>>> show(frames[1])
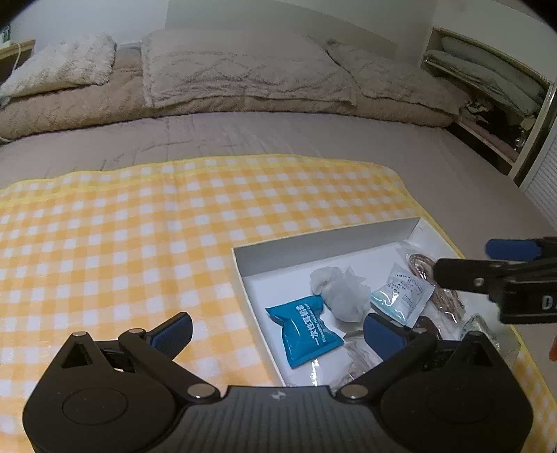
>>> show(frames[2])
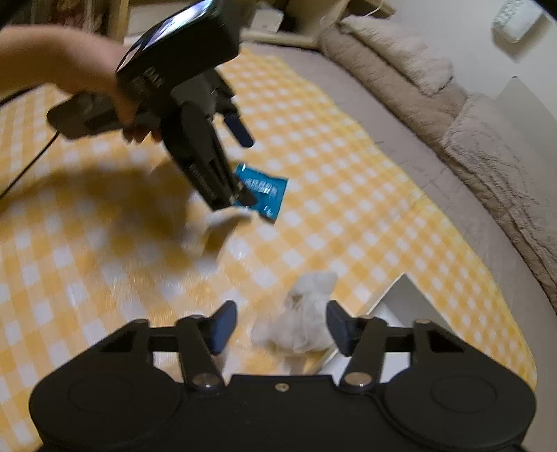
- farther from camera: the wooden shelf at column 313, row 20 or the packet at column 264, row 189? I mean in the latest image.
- The wooden shelf.
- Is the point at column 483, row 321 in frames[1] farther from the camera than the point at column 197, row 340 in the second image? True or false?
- True.
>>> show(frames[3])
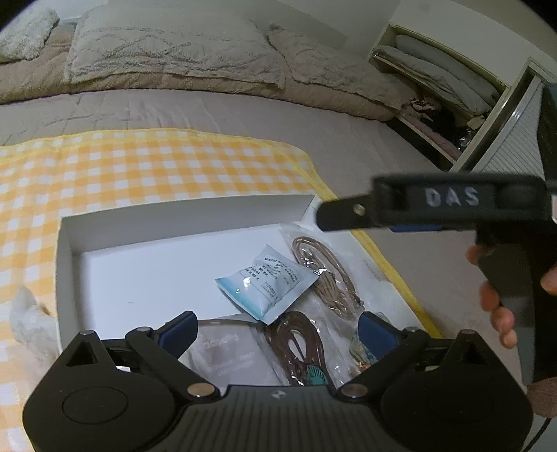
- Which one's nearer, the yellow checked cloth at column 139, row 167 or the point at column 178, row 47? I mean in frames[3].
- The yellow checked cloth at column 139, row 167.
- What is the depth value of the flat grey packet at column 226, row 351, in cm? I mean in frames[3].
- 18.6 centimeters.
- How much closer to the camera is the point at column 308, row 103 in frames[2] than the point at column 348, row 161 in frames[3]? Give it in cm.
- 17.0 centimeters.
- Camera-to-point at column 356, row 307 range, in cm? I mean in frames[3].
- 29.0 centimeters.
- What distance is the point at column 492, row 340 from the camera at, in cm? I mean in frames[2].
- 30.1 centimeters.
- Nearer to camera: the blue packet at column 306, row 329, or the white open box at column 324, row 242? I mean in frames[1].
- The blue packet.
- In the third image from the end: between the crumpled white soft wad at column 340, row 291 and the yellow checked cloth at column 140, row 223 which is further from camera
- The yellow checked cloth.
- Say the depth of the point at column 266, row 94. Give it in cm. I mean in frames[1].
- 66.1 centimeters.
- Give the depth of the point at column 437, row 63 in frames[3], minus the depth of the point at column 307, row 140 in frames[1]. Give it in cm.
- 27.6 centimeters.
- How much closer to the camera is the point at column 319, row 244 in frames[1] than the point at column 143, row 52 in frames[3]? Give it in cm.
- 15.3 centimeters.
